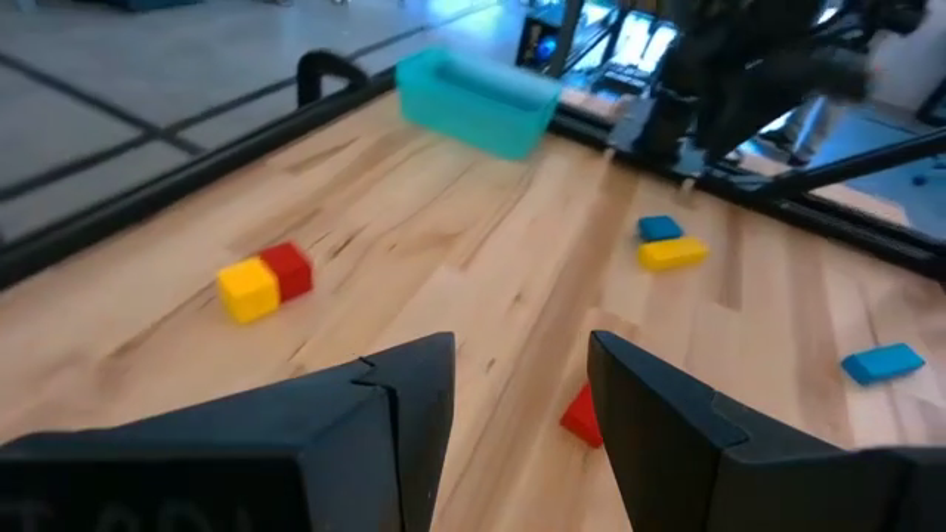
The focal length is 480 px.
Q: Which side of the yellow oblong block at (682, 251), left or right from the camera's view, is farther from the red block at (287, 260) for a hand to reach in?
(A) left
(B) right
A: B
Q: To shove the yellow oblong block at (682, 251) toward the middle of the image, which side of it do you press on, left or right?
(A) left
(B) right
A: B
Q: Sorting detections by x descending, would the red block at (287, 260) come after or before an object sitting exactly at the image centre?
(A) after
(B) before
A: A
